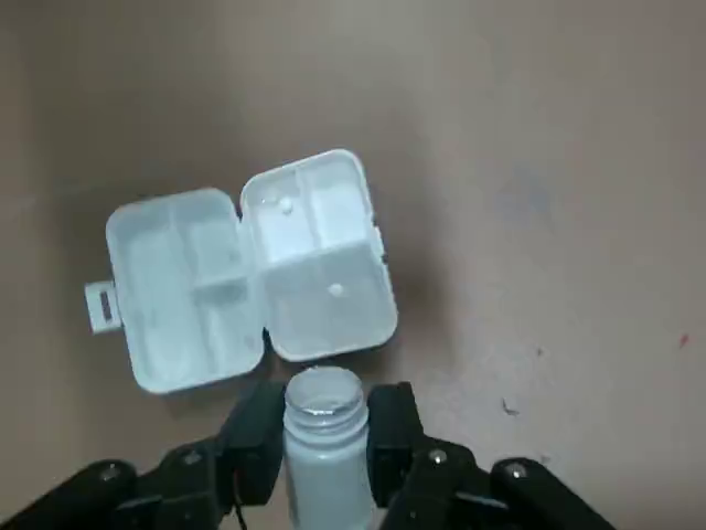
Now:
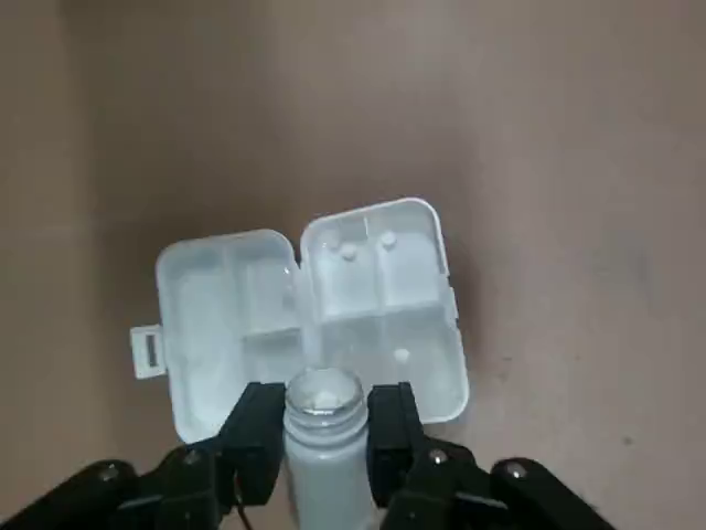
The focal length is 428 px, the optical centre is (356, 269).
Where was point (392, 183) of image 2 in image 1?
[321, 141]
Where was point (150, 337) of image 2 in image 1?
[104, 293]
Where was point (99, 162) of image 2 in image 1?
[44, 139]
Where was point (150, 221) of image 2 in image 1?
[98, 191]
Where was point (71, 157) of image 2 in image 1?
[14, 135]
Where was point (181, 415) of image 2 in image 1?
[139, 366]
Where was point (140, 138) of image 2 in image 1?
[83, 113]
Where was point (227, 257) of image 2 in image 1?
[173, 216]
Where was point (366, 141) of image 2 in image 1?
[296, 104]
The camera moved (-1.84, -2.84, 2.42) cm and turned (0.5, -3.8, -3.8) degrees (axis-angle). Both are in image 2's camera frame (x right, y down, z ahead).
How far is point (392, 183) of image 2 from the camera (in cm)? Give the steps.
Same point in image 1: (321, 141)
Lens distortion: small
With the camera's turn undone = (321, 141) rotated by (-0.5, 3.8, 3.8) degrees = (358, 144)
Shift in y = 144 − 183 = -39 px
Pixels from centre = 144 − 269 = -125 px
Depth = (focal length × move down − pixels from centre × move ahead) / shift = (428 × (-2.84) − (-125) × 2.42) / (-39) = (-1215.52 − (-302.5)) / (-39) = -913.02 / (-39) = 23.4 cm
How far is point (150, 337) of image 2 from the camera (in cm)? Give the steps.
Same point in image 1: (104, 293)
Lens distortion: small
With the camera's turn undone = (104, 293) rotated by (-0.5, 3.8, 3.8) degrees = (140, 281)
Shift in y = 281 − 337 = -56 px
Pixels from centre = 281 − 269 = 12 px
Depth = (focal length × move down − pixels from centre × move ahead) / shift = (428 × (-2.84) − 12 × 2.42) / (-56) = (-1215.52 − 29.04) / (-56) = -1244.56 / (-56) = 22.2 cm
